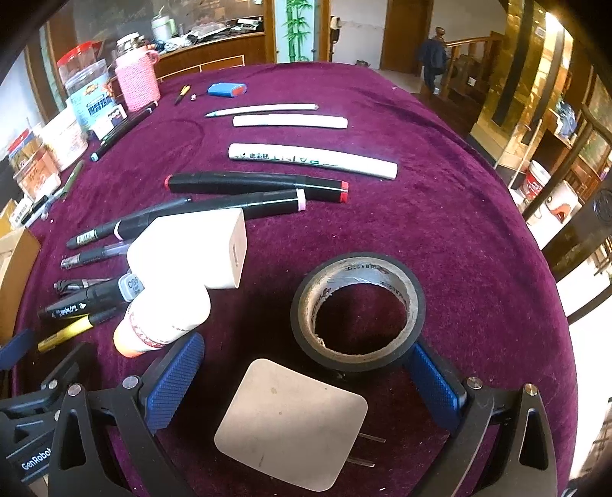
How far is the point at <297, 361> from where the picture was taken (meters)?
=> 0.108 m.
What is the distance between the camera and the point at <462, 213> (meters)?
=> 0.161 m.
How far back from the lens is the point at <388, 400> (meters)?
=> 0.096 m.
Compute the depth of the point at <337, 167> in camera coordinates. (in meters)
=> 0.177 m.
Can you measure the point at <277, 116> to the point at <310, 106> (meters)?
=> 0.060 m.
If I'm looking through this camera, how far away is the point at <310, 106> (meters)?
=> 0.251 m.
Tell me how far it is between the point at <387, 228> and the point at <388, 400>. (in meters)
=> 0.108 m.
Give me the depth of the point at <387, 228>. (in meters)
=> 0.152 m.
